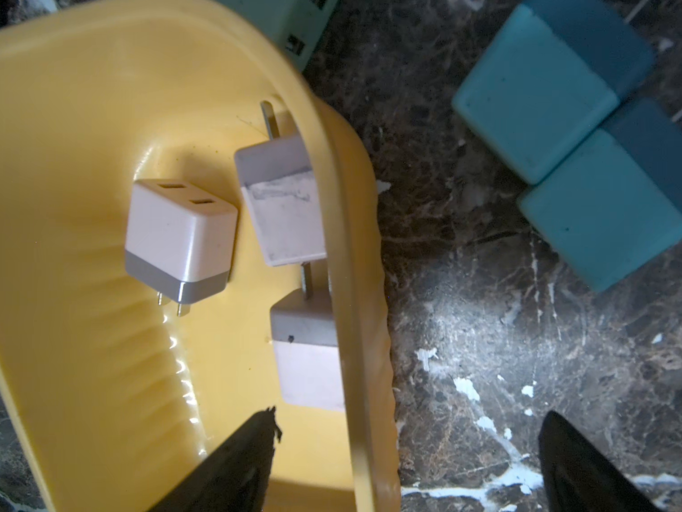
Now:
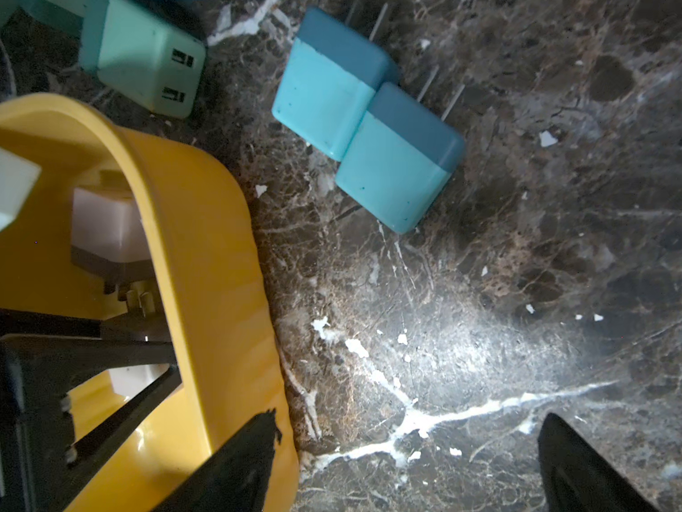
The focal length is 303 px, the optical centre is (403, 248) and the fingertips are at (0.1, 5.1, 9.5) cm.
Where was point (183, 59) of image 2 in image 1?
out of view
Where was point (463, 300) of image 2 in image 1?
[619, 364]
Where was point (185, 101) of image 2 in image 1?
[302, 54]
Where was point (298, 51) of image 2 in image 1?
[520, 28]
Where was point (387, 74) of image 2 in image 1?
[637, 82]
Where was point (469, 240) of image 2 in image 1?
[649, 300]
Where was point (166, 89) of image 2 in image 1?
[290, 37]
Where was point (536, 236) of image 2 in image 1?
out of view
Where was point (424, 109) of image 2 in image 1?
out of view
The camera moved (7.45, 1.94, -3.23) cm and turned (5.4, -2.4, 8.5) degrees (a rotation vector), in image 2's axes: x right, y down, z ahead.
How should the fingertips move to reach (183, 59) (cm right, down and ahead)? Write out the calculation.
Same point in image 1: out of view, so can't triangulate
Depth ≈ 15.5 cm
Right of the camera ≈ -11.3 cm
Down from the camera ≈ -9.1 cm
Offset = (right, down, depth) - fingertips = (-11.3, -9.1, 15.5) - (0.1, 5.1, 9.5) = (-11.4, -14.2, 6.0) cm
Between the fingers? no
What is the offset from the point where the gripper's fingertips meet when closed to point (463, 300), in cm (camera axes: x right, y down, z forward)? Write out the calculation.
Same point in image 1: (619, 364)
Lens distortion: small
Without the rotation = (619, 364) rotated by (-5.4, 2.4, -8.5) degrees = (666, 365)
Disparity in x = 666 - 463 = 203 px
Pixels from centre = 666 - 403 = 263 px
Depth = (focal length · move right - pixels from centre · move ahead) / disparity = (303 · 7.45 - 263 · (-3.23)) / 203 = (2257.35 - (-849.49)) / 203 = 3106.84 / 203 = 15.3 cm
Right of the camera ≈ 3.0 cm
Down from the camera ≈ 2.4 cm
Offset = (right, down, depth) - fingertips = (3.0, 2.4, 15.3) - (0.1, 5.1, 9.5) = (2.9, -2.7, 5.8) cm
Between the fingers? no
